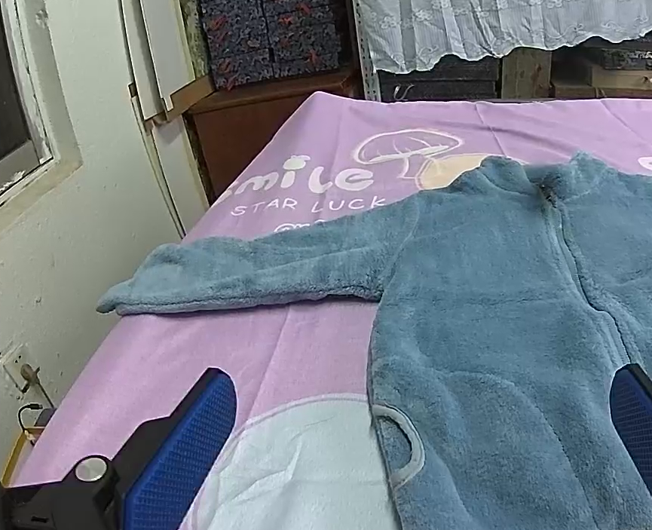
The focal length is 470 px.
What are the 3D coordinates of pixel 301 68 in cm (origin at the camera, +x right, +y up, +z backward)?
(-10.6, 66.6, -148.8)

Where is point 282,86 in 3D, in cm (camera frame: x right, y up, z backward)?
(-16.5, 59.1, -147.3)

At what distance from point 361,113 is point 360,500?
661 mm

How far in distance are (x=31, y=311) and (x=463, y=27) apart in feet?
4.516

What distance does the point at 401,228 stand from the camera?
0.436m

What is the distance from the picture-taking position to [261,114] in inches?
57.78

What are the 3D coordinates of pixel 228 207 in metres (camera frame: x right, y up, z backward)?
(-0.124, 0.070, -0.573)

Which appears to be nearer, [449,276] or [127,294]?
[449,276]

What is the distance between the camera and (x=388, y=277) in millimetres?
380

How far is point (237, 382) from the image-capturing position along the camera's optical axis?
34.2cm

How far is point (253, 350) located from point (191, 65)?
1.442 m

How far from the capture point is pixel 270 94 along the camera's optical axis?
143.9 cm

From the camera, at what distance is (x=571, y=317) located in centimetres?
29.4

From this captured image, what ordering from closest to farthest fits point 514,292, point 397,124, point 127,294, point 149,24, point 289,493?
1. point 289,493
2. point 514,292
3. point 127,294
4. point 397,124
5. point 149,24

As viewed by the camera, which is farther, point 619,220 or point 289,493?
point 619,220

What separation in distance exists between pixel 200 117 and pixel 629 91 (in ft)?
4.678

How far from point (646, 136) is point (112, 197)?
133.5 cm

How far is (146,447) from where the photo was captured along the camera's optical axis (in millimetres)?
83

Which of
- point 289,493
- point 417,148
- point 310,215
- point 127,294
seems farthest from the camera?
point 417,148

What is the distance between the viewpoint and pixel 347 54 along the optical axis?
1452 millimetres

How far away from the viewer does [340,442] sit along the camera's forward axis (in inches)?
11.04

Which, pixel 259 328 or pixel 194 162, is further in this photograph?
pixel 194 162

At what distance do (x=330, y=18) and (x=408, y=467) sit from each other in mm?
1462
